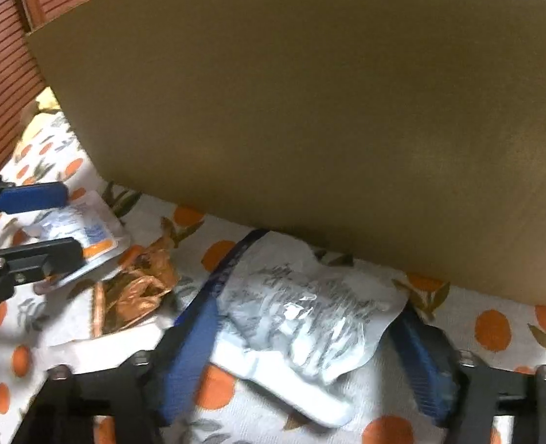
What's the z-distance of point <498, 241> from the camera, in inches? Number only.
3.3
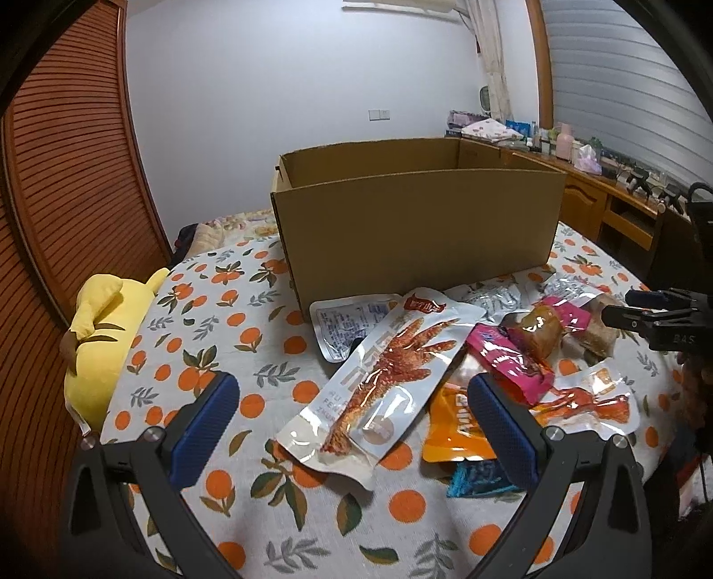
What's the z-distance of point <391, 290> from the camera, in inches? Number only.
9.7
